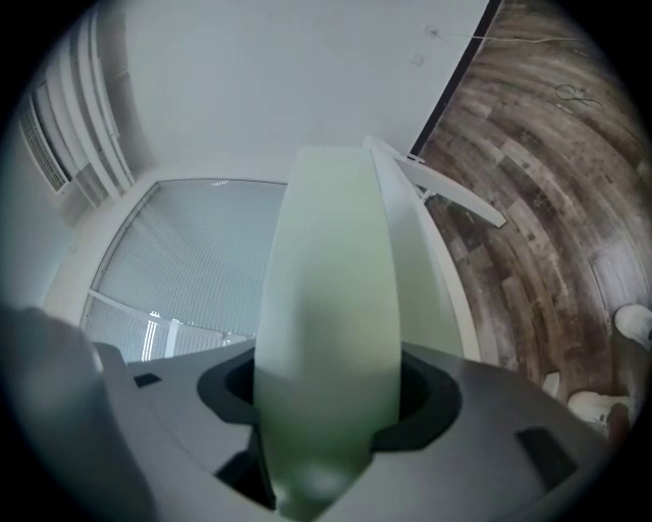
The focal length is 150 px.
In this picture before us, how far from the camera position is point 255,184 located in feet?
3.629

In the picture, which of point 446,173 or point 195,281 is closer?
point 195,281

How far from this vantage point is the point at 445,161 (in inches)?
32.70

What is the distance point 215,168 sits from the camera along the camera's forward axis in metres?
1.127

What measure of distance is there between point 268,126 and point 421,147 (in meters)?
1.286

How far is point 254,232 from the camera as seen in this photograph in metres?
0.882

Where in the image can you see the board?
(327, 305)

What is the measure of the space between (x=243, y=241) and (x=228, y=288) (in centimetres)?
29.2

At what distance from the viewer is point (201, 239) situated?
0.779 meters

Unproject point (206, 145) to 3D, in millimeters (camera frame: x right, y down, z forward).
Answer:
(-1092, -1045, 988)

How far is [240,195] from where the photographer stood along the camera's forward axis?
101.7 cm

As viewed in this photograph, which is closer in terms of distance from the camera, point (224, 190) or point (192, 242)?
point (192, 242)

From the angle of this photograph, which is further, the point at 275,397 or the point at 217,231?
the point at 217,231

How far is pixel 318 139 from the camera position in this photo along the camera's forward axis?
105.9 cm

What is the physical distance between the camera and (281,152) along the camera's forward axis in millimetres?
1123

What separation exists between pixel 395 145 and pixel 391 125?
0.538ft

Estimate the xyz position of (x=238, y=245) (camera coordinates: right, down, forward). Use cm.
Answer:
(-50.8, -8.8, 82.0)

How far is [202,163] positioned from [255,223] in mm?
1007
